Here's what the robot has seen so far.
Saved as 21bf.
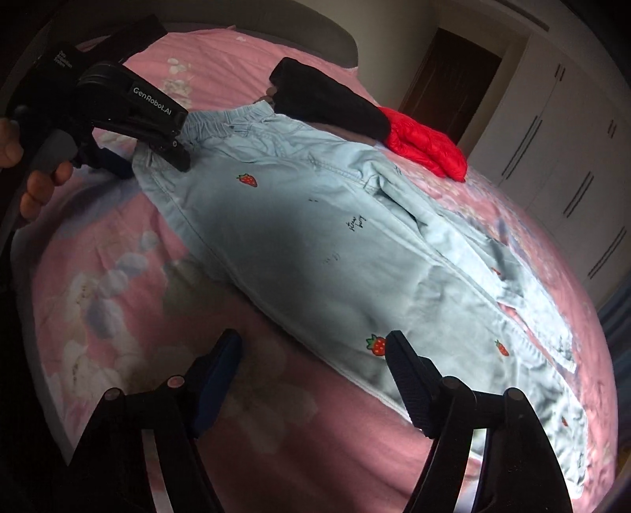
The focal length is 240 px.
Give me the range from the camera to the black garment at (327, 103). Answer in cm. about 35.4 centimetres
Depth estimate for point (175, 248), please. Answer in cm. about 12.0 centimetres
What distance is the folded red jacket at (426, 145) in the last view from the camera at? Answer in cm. about 43.3 centimetres
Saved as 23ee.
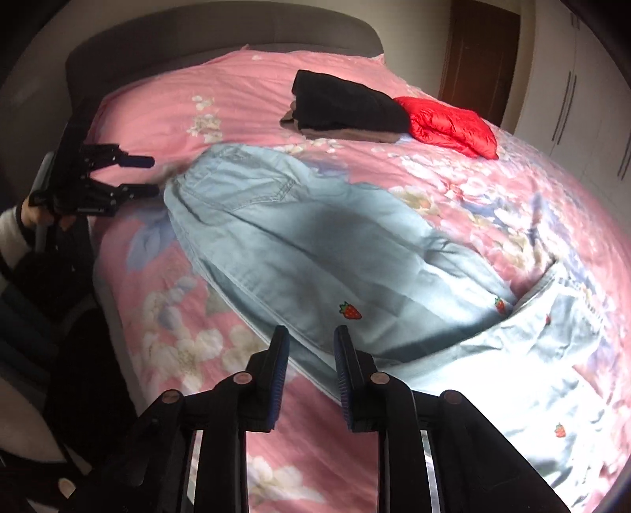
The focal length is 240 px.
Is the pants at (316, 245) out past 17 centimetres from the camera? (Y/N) Y
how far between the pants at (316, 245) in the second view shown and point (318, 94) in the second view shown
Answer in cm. about 39.2 centimetres
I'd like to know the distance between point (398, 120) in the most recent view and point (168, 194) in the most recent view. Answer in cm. about 43.2 centimetres
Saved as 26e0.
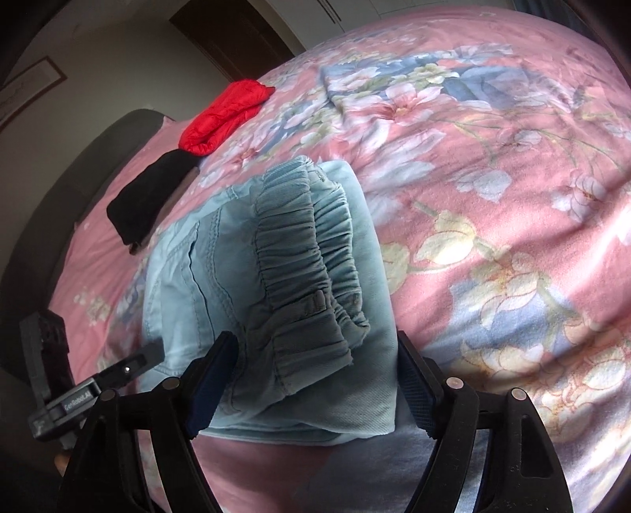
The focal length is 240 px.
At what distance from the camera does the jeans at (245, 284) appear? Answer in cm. about 11.5 centimetres
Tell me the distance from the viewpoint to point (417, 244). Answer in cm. about 11.5 centimetres
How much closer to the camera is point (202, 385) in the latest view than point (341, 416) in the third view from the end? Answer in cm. 2.1 centimetres
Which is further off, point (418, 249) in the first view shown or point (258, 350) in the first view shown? point (418, 249) in the first view shown
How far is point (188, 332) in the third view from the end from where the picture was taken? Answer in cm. about 9.3 centimetres
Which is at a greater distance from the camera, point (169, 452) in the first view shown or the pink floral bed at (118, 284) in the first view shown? the pink floral bed at (118, 284) in the first view shown
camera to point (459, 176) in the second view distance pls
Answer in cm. about 35.7 centimetres
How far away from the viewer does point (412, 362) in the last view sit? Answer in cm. about 8.2 centimetres
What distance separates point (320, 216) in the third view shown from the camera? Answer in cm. about 12.2 centimetres
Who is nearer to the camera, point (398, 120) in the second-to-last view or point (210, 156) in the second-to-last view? point (210, 156) in the second-to-last view
